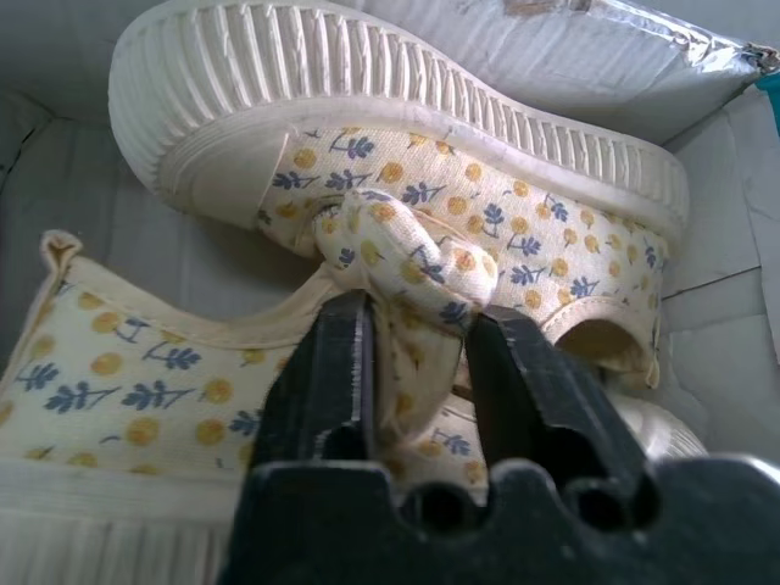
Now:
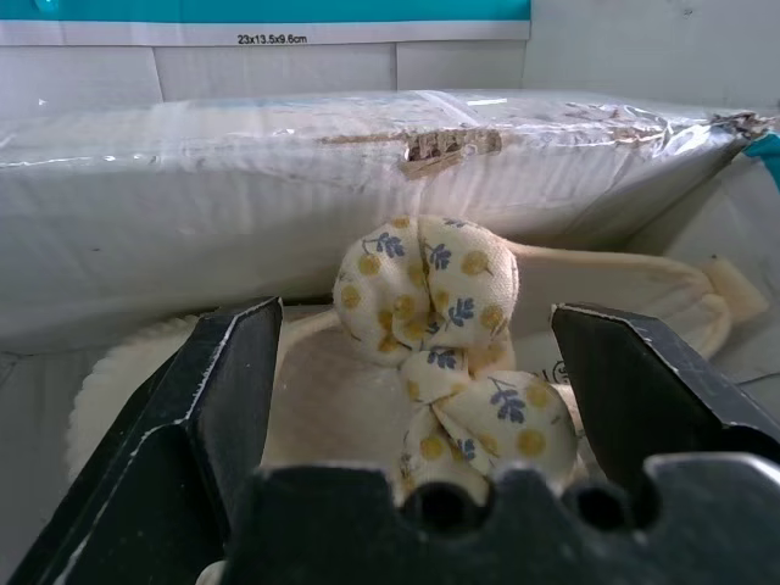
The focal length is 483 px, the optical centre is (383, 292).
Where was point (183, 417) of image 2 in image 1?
on the gripper
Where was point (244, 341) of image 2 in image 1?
on the gripper
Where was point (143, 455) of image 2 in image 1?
on the gripper
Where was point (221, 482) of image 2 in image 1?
on the gripper
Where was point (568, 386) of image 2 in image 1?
on the gripper
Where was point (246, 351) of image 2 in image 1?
on the gripper
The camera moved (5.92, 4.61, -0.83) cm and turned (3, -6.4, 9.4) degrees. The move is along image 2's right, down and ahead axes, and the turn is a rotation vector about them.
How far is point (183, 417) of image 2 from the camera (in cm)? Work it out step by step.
In image 1: it moves with the camera, so can't triangulate
Estimated depth ≈ 5.9 cm
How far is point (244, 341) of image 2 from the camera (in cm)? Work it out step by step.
In image 1: it moves with the camera, so can't triangulate
Estimated depth ≈ 8.4 cm
